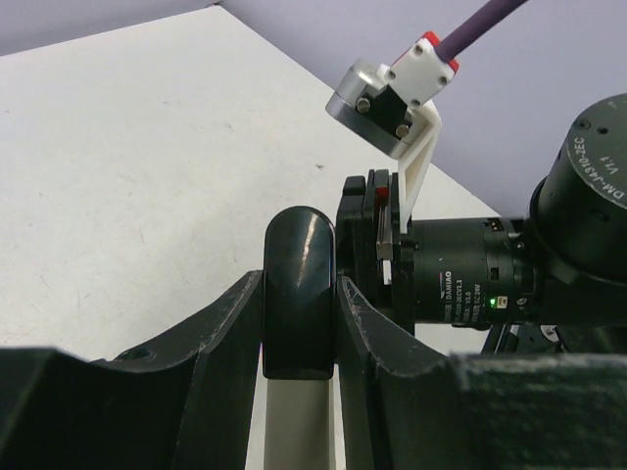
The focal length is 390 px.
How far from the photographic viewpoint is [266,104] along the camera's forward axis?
60.8 cm

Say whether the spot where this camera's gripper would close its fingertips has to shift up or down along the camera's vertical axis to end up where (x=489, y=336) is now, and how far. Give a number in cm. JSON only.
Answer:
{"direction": "down", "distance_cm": 10.6}

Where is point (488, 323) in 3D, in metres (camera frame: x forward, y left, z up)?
(0.193, -0.089, -0.043)

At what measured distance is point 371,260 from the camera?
0.185 meters

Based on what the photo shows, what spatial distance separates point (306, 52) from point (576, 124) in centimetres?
67.3

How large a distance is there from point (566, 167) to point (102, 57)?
0.617m

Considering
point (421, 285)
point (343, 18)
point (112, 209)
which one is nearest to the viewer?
point (421, 285)

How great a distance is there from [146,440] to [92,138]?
0.519 m

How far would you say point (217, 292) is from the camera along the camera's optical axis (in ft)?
1.319

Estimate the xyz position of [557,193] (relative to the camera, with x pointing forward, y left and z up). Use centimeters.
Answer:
(14.2, -9.2, 1.7)

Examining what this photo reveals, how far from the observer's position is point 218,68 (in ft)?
2.044

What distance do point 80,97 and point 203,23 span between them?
29.5cm

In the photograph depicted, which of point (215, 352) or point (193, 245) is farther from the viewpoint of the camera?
point (193, 245)

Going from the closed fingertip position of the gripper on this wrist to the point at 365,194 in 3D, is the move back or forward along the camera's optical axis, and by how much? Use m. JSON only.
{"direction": "forward", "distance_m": 0.046}

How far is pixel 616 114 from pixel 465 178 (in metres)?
0.585

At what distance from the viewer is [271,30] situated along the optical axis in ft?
2.422

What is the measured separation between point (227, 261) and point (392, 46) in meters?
0.460

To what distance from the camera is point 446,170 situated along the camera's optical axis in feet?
2.297

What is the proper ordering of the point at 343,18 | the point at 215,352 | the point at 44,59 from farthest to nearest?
the point at 343,18 → the point at 44,59 → the point at 215,352

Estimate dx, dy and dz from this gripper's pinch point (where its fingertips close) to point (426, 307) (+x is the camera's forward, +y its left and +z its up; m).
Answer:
(0.042, -0.062, -0.017)

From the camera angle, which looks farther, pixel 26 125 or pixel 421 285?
pixel 26 125

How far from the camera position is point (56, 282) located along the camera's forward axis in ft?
1.166

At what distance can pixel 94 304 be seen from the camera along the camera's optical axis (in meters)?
0.356

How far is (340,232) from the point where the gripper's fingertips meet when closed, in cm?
4.6

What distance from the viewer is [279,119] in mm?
596

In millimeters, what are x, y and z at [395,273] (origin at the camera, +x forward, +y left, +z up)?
(175, -38, -16)

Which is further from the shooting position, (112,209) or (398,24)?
(398,24)
